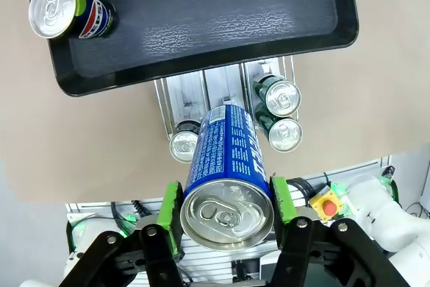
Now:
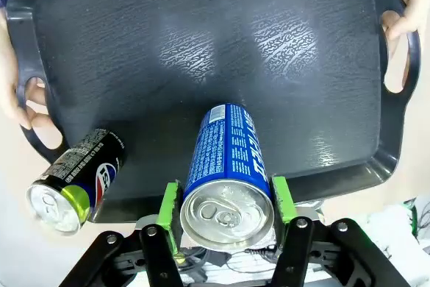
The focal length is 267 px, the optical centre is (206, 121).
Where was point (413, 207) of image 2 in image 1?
[392, 181]
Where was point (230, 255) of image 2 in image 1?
hidden
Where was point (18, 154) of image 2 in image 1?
[8, 98]
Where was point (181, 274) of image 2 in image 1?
hidden
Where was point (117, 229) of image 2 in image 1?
[97, 178]
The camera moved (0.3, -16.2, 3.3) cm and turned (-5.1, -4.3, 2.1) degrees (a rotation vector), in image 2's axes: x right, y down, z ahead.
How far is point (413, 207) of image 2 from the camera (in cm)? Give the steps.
Same point in image 1: (392, 181)
Lens distortion: too large to triangulate
Estimated depth ≈ 63.6 cm
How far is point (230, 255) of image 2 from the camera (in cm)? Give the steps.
Same point in image 1: hidden, so can't triangulate
Estimated depth ≈ 73.8 cm
